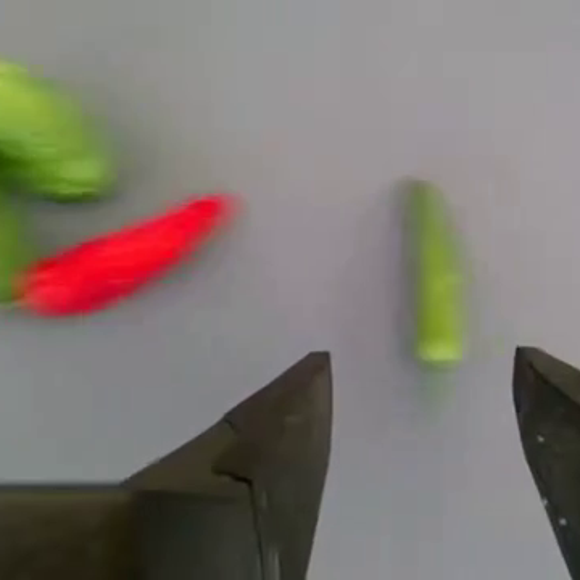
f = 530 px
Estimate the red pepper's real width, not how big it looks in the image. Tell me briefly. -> Around 0.015 m, I'd say.
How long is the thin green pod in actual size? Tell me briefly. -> My estimate is 0.056 m.
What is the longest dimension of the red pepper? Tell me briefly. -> My estimate is 0.057 m.
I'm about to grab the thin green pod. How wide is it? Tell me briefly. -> Just about 0.015 m.
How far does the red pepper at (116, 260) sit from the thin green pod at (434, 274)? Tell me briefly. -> roughly 0.090 m
